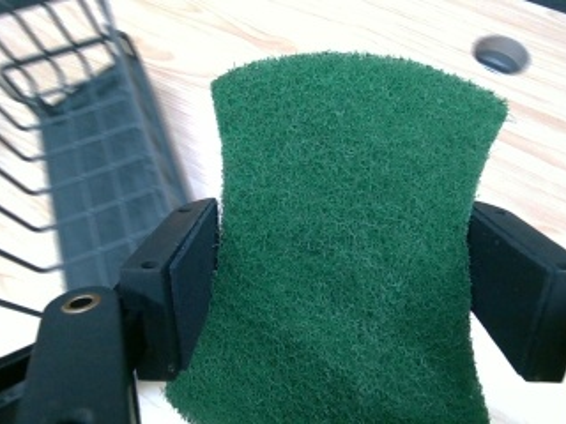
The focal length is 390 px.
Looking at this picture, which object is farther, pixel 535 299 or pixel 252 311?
pixel 252 311

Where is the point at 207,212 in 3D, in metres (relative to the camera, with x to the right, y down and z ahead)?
(-0.018, 0.000, 0.094)

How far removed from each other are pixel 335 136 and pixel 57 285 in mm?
249

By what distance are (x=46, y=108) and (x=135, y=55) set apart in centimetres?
7.5

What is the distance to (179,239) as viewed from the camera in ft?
0.261

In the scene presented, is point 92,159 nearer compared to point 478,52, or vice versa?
point 92,159

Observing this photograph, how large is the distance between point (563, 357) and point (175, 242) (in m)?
0.077

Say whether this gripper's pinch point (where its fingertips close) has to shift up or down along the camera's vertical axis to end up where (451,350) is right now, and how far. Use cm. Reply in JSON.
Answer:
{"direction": "down", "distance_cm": 2.5}

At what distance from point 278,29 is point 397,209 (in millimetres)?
328

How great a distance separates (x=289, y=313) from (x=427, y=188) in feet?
0.142

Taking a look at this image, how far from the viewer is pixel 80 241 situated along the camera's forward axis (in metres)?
0.251

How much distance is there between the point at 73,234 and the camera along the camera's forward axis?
0.254 metres

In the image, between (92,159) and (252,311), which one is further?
(92,159)

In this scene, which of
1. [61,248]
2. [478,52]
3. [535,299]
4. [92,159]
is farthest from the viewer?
[478,52]

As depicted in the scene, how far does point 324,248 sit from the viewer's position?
3.48 inches

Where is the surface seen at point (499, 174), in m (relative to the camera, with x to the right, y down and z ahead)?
(0.164, -0.029, 0.281)

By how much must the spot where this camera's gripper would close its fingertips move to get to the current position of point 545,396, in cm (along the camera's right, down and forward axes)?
(13.8, 10.2, 10.3)

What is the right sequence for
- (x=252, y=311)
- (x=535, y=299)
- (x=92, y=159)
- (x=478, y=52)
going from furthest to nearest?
1. (x=478, y=52)
2. (x=92, y=159)
3. (x=252, y=311)
4. (x=535, y=299)

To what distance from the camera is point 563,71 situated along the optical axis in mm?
323

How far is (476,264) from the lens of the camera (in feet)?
0.280

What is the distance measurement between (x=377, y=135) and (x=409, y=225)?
0.073 feet

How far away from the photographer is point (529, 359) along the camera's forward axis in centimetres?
6.9

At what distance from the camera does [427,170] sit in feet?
0.288

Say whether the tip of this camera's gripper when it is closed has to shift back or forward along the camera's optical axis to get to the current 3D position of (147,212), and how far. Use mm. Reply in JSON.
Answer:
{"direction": "forward", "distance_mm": 140}

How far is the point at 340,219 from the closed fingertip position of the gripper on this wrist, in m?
0.024

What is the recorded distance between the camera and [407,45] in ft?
1.135

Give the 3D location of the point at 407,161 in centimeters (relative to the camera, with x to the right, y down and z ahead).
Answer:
(2.9, -1.2, 8.8)
